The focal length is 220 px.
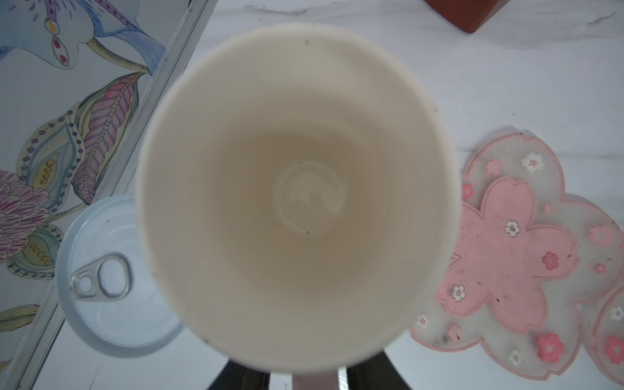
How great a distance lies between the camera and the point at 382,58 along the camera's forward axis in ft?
0.17

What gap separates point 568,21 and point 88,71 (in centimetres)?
37.2

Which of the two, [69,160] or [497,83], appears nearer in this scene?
[497,83]

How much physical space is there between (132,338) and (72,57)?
19.6 centimetres

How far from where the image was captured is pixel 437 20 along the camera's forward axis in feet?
0.54

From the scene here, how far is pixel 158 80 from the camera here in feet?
0.76

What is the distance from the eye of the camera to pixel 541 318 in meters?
0.15

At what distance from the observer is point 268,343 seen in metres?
0.06

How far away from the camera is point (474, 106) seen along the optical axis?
0.526ft

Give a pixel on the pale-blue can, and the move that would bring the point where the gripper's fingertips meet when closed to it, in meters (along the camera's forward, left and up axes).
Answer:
[111,280], offset (0.016, 0.099, 0.008)

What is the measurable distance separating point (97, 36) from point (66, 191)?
0.13 metres

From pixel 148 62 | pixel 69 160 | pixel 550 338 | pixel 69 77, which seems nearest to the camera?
pixel 550 338

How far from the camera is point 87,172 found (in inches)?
8.40

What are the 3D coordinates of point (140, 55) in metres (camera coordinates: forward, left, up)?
(0.210, 0.162, 0.120)

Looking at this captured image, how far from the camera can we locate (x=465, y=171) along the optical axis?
15.8cm

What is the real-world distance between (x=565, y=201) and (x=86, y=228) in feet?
0.97

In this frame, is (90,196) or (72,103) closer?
(72,103)

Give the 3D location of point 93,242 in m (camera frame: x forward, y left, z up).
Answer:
(0.110, 0.109, -0.025)

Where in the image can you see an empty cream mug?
(296, 188)
